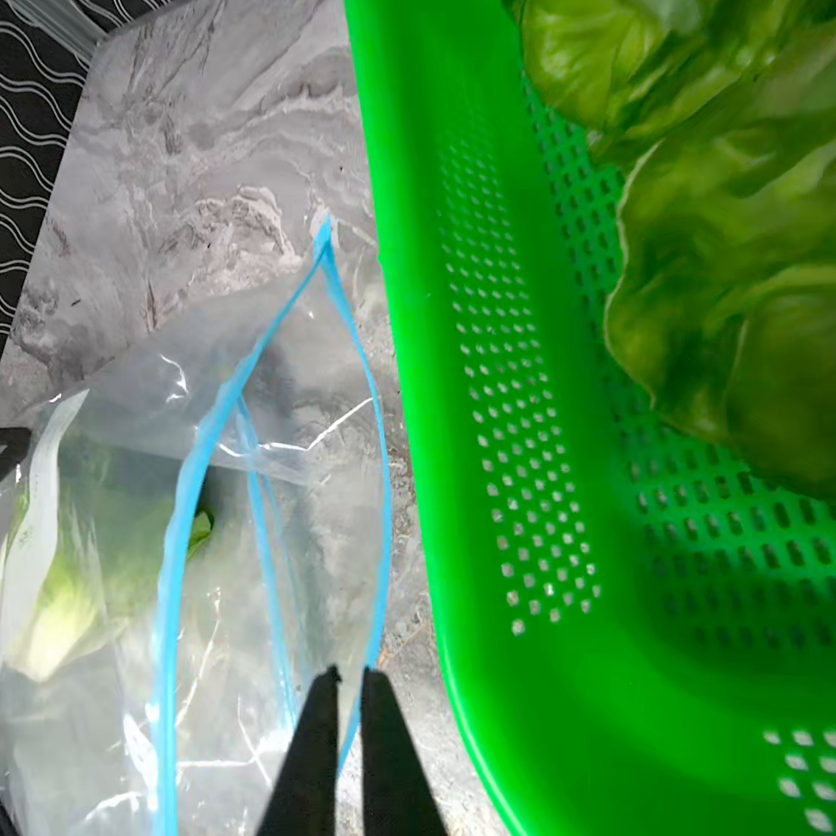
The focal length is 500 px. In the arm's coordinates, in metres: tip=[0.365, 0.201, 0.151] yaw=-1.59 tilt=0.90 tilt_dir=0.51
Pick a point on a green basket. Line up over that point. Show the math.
Green basket: pixel (736, 691)
Where the gripper would land: (451, 669)
Offset right in the image ≈ 0.065 m
Offset up in the image ≈ -0.009 m
Image right, in the arm's axes = (cos(yaw), sin(yaw)) = (cos(-1.59), sin(-1.59)) = (-0.019, -1.000)
Image up, in the arm's axes = (-sin(yaw), cos(yaw)) = (1.000, -0.019)
Move = offset right × image right + offset up × image up = 0.065 × (-0.019, -1.000) + (-0.009) × (1.000, -0.019) = (-0.010, -0.065) m
New position = tip + move = (0.365, 0.201) + (-0.010, -0.065) = (0.355, 0.136) m
Length of the move = √((-0.010)² + (-0.065)²) = 0.066 m
Lined up already (within 0.02 m)? 0.066 ≥ 0.02, so no
